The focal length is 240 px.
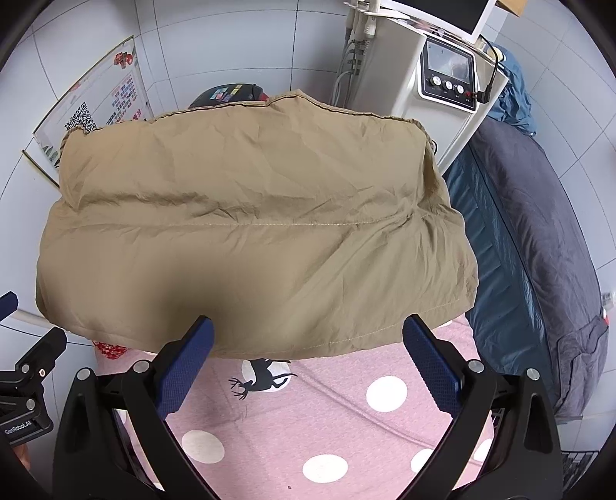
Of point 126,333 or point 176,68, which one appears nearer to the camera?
point 126,333

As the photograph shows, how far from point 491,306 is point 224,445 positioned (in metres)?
0.88

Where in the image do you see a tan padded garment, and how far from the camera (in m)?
[254, 231], 0.193 m

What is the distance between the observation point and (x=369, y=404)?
0.29 meters

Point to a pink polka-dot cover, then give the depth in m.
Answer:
(327,423), 0.271 m

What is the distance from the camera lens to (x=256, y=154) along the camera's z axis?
0.18m

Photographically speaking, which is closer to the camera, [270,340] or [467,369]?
[467,369]

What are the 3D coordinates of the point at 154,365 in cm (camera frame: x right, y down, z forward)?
(-5.6, 4.2, 6.6)

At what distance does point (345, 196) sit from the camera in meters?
0.20

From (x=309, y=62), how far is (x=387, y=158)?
2.655 feet

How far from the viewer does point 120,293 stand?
0.511 feet

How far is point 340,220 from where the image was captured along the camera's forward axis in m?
0.21

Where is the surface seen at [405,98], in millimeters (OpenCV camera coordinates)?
(222, -341, 413)

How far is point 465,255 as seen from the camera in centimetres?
22.6

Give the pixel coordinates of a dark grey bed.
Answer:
[539,231]

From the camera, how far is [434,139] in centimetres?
54.2

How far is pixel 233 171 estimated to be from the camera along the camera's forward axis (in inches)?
7.02

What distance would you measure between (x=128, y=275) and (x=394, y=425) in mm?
397

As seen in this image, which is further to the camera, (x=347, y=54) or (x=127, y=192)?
(x=347, y=54)

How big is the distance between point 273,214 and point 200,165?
77 mm
